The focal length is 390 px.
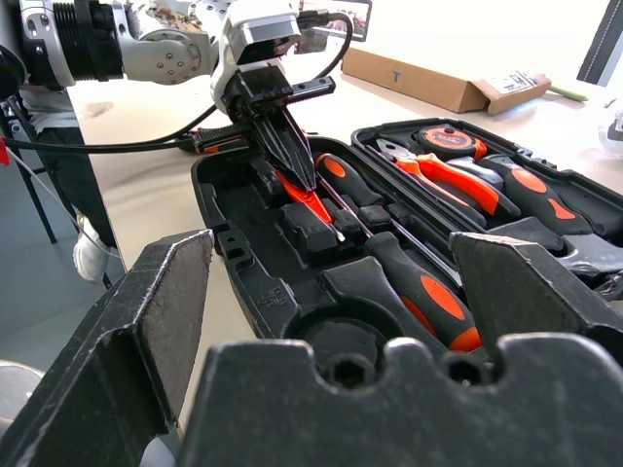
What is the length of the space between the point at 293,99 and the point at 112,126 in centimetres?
26.4

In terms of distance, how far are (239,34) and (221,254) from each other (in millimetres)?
144

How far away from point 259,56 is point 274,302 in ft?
0.595

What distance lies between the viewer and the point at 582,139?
461mm

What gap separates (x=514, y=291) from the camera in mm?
75

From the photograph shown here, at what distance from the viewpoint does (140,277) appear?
0.226 ft

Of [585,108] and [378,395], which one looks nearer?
[378,395]

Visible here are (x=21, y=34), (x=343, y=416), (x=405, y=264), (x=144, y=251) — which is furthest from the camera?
(x=21, y=34)

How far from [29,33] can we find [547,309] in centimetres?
35.5

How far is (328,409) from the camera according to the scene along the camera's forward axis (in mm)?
46

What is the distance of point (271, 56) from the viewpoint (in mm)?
279

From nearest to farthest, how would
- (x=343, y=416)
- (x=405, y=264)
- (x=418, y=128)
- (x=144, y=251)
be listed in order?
(x=343, y=416), (x=144, y=251), (x=405, y=264), (x=418, y=128)

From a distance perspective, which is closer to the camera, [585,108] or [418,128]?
[418,128]

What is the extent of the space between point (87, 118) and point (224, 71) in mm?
279

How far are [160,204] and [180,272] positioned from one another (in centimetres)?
24.6

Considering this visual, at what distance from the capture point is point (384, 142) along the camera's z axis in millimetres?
351

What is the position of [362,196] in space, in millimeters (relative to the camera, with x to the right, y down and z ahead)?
(40, -26, 266)

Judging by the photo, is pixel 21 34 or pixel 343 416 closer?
pixel 343 416

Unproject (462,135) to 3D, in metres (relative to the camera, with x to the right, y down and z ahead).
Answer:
(0.153, -0.095, 0.370)

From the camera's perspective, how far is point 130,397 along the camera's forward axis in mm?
63

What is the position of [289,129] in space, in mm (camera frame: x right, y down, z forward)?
(-12, -77, 285)

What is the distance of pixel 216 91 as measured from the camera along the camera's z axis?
11.78 inches

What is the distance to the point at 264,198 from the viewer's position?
0.283 meters
